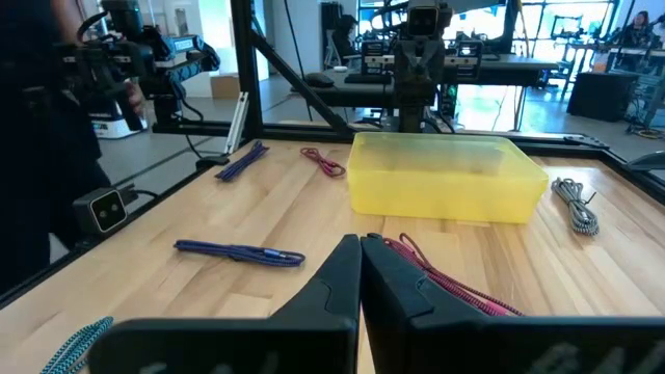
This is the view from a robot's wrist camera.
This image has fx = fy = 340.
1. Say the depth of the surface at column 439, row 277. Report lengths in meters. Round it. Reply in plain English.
Depth: 0.35 m.
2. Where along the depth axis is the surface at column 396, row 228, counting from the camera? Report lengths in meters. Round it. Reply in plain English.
The depth is 0.44 m.
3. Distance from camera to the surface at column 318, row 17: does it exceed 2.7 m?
Yep.
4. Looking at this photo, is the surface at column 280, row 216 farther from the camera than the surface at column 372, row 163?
Nope.
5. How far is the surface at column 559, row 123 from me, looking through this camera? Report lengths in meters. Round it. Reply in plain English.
Roughly 4.21 m from the viewpoint.
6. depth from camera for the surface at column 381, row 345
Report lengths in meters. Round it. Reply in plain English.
Roughly 0.08 m from the viewpoint.
